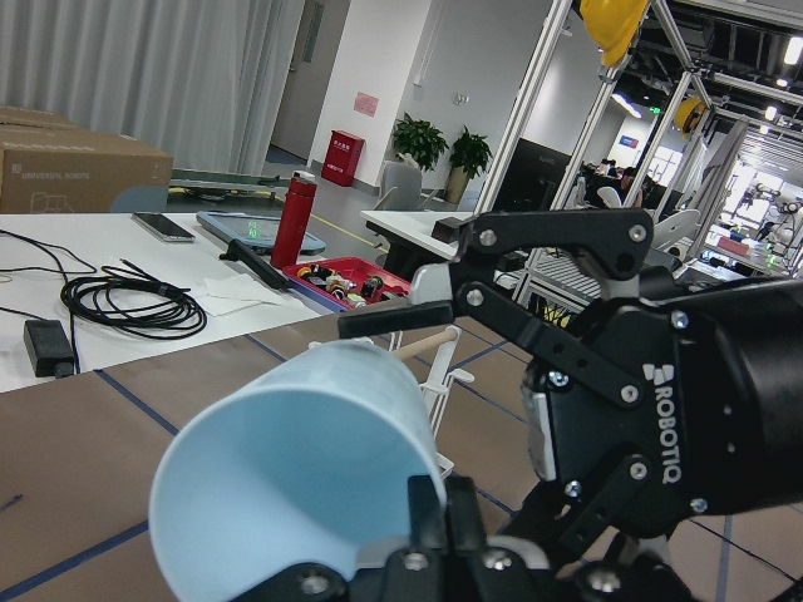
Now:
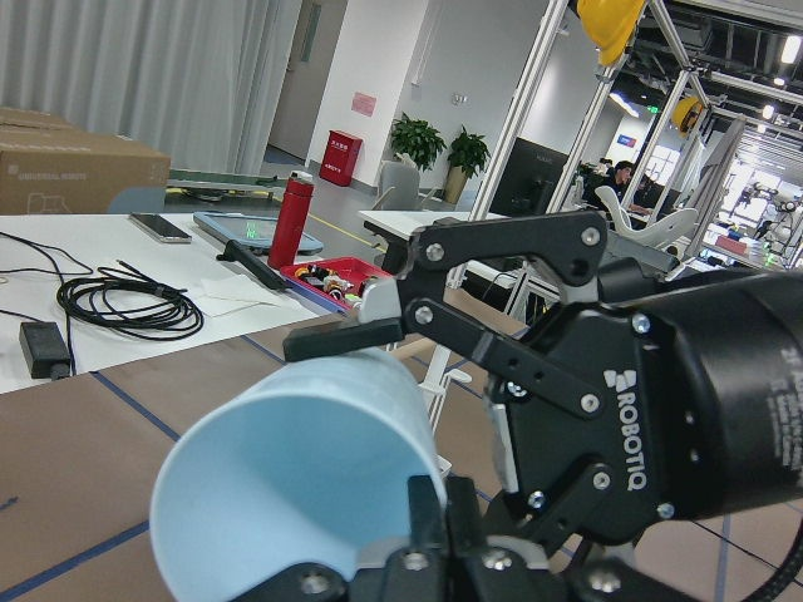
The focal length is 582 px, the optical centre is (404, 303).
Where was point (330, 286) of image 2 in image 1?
[333, 286]
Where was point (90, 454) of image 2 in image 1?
[95, 452]
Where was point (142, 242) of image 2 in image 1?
[145, 241]
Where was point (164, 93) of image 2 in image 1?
[167, 93]
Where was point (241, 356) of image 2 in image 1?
[243, 355]
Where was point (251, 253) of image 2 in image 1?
[254, 253]
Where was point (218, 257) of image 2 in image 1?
[221, 257]
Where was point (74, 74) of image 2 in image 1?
[77, 74]
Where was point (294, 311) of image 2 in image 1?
[296, 311]
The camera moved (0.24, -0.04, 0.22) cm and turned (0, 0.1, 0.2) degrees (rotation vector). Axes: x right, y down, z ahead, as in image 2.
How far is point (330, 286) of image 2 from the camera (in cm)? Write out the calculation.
Match in image 1: (333, 286)
Lens distortion: small
Corrected for the turn = (333, 286) rotated by (0, -0.1, -0.2) degrees = (332, 286)
Parallax in x = 332 − 330 = 2 px, too small to triangulate
Estimated depth ≈ 133.5 cm
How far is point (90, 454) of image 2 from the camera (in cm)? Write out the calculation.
Match in image 1: (95, 452)
Lens distortion: small
Corrected for the turn = (95, 452) rotated by (0, -0.1, -0.2) degrees = (94, 453)
Parallax in x = 94 − 90 = 4 px, too small to triangulate
Estimated depth ≈ 57.4 cm
